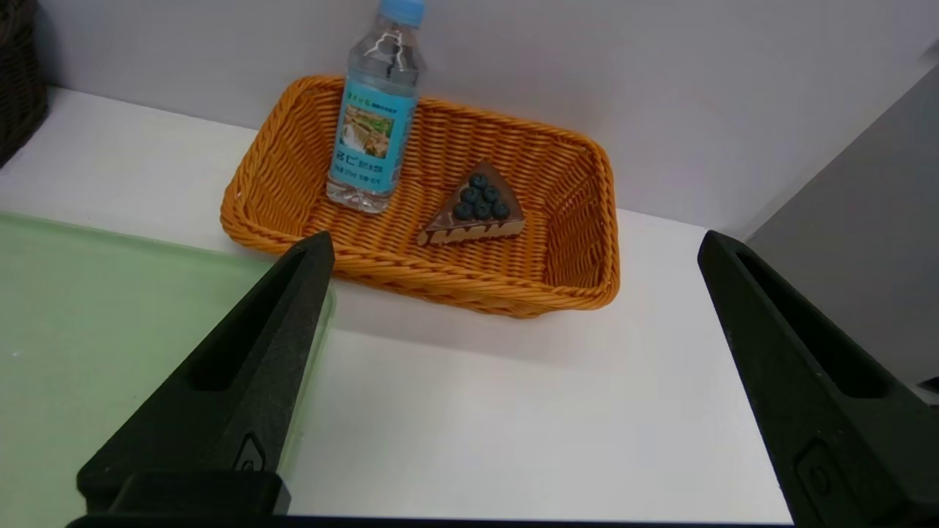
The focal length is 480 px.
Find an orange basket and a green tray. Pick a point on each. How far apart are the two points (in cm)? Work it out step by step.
Orange basket: at (454, 279), depth ≈ 33.2 cm
Green tray: at (110, 330), depth ≈ 35.0 cm
Offset in the image plane ≈ 25.9 cm
Depth offset = 35.0 − 33.2 = 1.8 cm
Distance = √(offset in the image plane² + depth offset²) = √(25.9² + 1.8²) = 26.0 cm
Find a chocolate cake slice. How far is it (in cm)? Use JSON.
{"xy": [475, 210], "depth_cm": 40.8}
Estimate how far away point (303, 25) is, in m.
0.404
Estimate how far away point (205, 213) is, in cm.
42.7
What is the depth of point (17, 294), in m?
0.352
